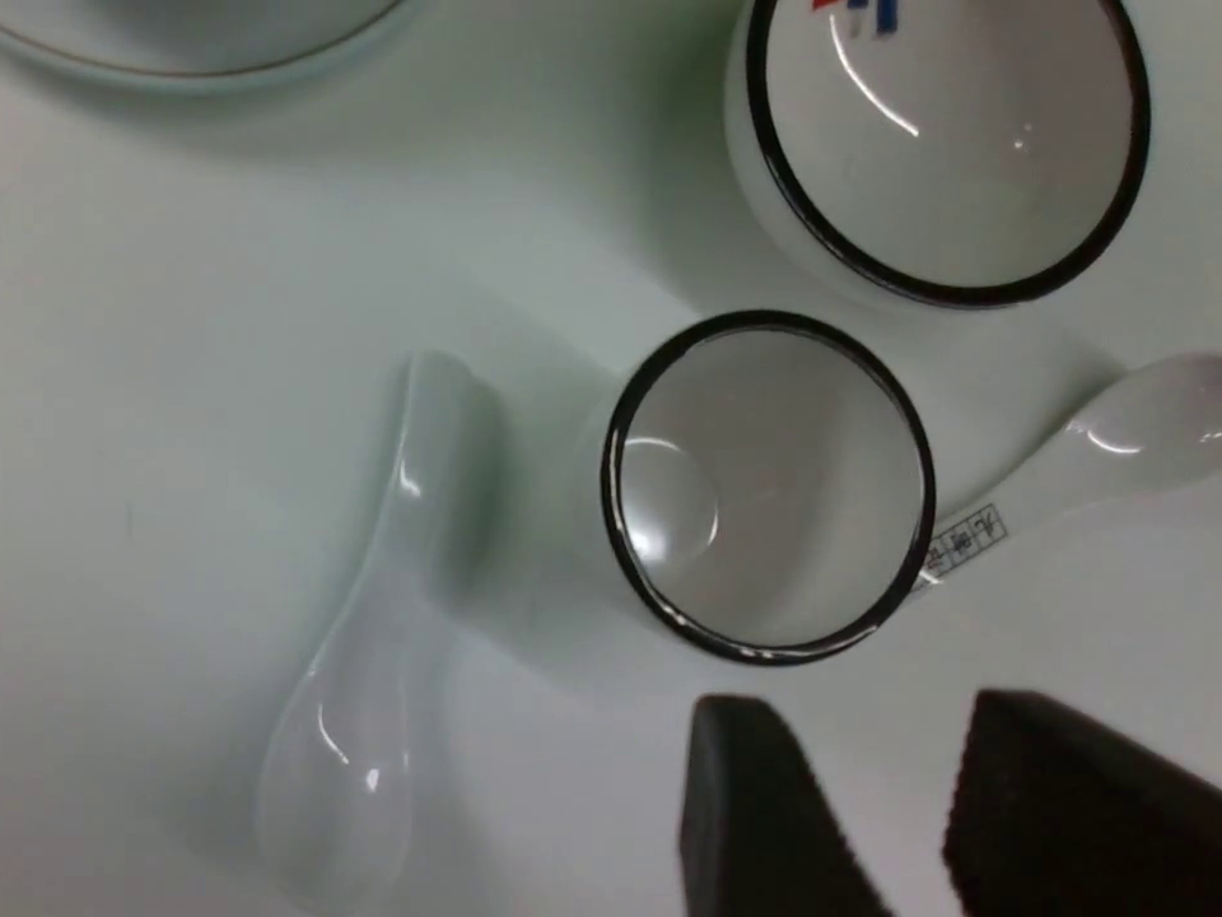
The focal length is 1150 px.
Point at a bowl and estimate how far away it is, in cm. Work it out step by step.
Position in the image: (936, 119)
Opposite edges: (730, 154), (1147, 154)
Apparent span = 1147 − 730 = 417 px
True span ≈ 11.2 cm
Depth = focal length × true span ÷ apparent span = 1150 × 11.2 ÷ 417 = 30.9 cm
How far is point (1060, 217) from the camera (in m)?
0.313
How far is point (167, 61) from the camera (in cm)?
29.9
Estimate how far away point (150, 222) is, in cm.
31.3
